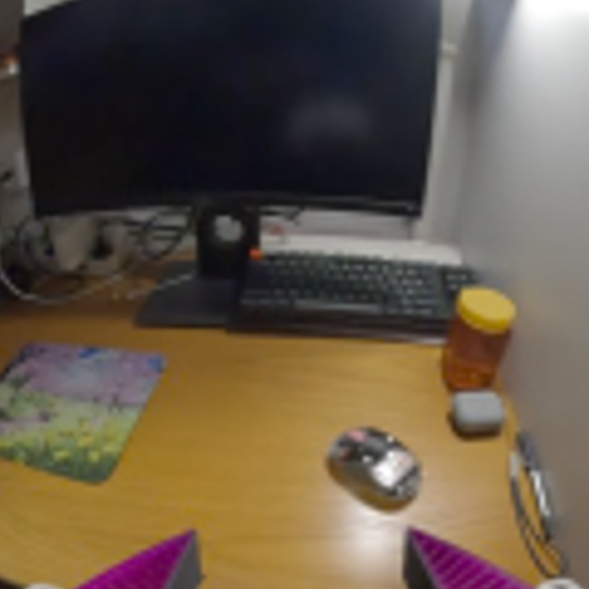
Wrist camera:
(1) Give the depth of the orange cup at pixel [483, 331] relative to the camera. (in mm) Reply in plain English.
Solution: Somewhere near 477 mm.
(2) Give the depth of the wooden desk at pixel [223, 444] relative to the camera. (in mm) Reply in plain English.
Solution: Somewhere near 445 mm.
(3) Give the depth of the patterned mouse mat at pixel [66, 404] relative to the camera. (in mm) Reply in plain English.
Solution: Somewhere near 481 mm.
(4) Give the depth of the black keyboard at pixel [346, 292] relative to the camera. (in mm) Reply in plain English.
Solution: Somewhere near 610 mm.
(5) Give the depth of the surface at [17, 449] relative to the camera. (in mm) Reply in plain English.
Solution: Somewhere near 413 mm.
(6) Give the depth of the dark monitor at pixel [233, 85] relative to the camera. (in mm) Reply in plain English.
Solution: Somewhere near 473 mm.
